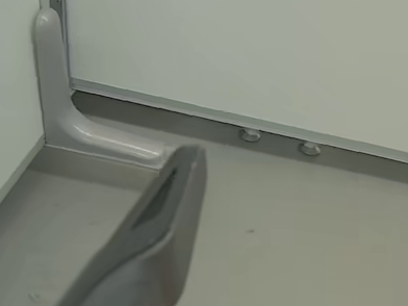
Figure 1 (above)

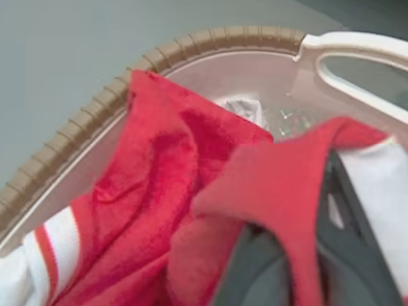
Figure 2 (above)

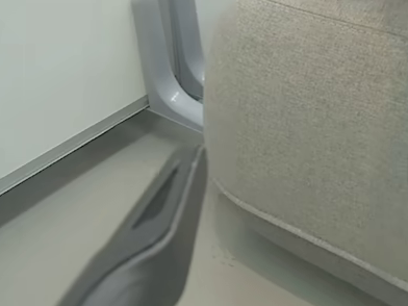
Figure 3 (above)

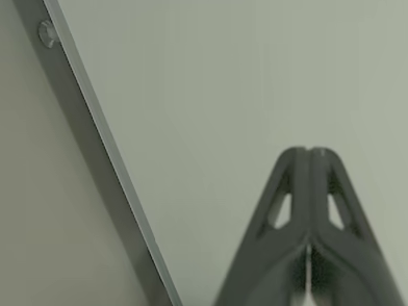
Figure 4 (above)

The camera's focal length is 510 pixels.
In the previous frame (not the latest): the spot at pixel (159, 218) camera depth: 96mm
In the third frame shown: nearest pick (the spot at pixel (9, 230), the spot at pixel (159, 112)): The spot at pixel (9, 230)
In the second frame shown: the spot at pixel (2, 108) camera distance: 364mm
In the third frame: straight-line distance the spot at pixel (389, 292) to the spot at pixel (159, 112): 406mm
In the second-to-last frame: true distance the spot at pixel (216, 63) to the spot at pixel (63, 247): 274mm
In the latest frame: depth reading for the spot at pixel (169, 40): 630mm
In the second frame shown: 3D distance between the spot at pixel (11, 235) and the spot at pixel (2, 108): 195mm
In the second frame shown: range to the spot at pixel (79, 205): 182mm
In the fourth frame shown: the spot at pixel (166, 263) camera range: 869mm
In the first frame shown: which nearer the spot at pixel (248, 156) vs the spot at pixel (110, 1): The spot at pixel (110, 1)
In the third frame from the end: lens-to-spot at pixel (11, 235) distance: 191mm
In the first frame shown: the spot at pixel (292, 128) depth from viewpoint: 714mm
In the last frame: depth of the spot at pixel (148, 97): 687mm
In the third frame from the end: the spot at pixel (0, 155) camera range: 346mm
